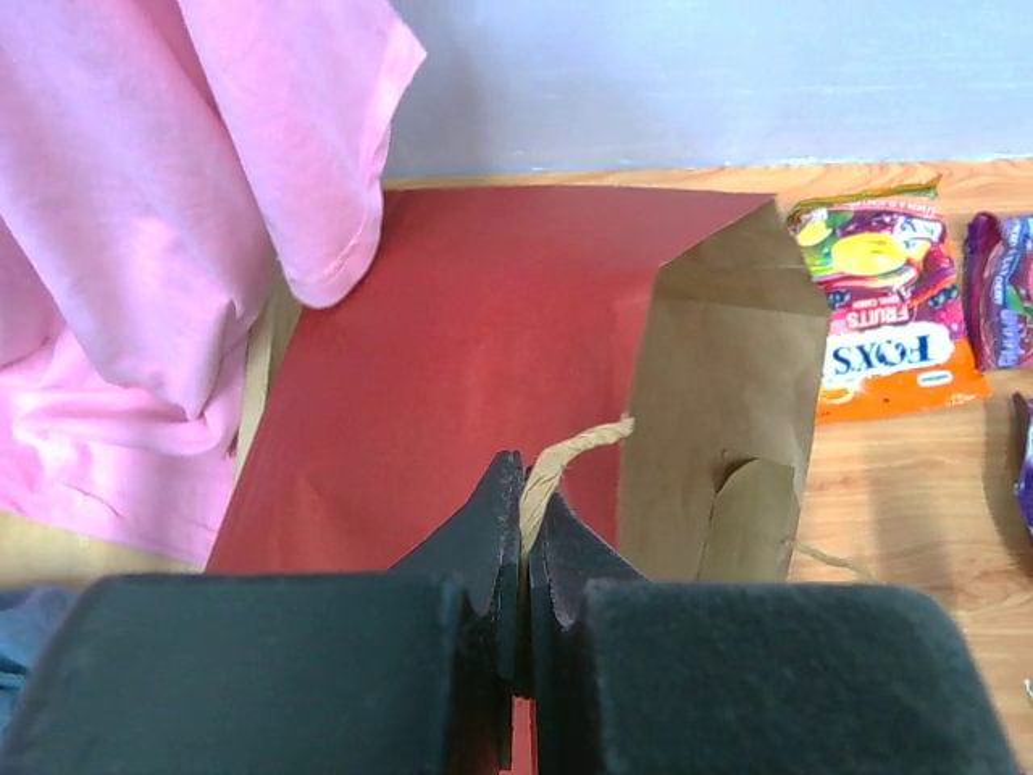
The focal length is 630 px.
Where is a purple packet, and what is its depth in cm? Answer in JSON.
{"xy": [998, 242], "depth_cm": 46.6}
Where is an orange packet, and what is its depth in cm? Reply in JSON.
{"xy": [877, 246], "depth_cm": 45.8}
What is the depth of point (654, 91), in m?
0.434
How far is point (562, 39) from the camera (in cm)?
38.8
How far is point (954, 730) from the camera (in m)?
0.030
